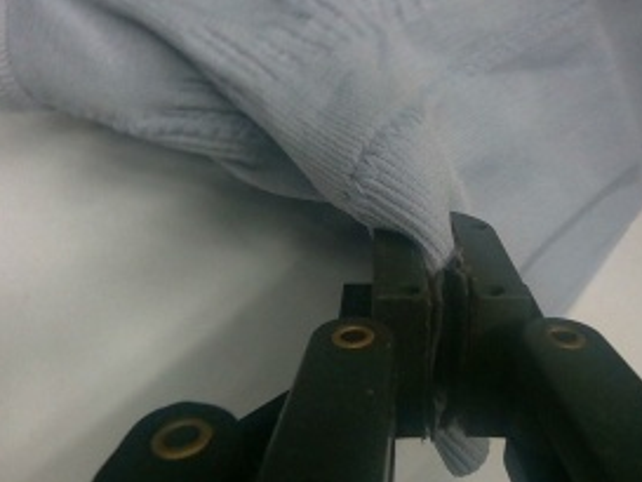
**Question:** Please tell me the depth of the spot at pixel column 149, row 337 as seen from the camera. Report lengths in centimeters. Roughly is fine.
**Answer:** Roughly 13 centimeters.

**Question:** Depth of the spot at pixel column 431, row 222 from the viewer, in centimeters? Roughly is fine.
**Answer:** Roughly 9 centimeters.

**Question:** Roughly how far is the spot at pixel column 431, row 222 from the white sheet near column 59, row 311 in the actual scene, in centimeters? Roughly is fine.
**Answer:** Roughly 9 centimeters.

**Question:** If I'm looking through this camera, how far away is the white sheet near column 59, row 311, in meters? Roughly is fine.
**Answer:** Roughly 0.13 meters.

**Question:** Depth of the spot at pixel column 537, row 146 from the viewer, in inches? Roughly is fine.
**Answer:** Roughly 6 inches.

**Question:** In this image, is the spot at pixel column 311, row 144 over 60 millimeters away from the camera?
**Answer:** Yes.

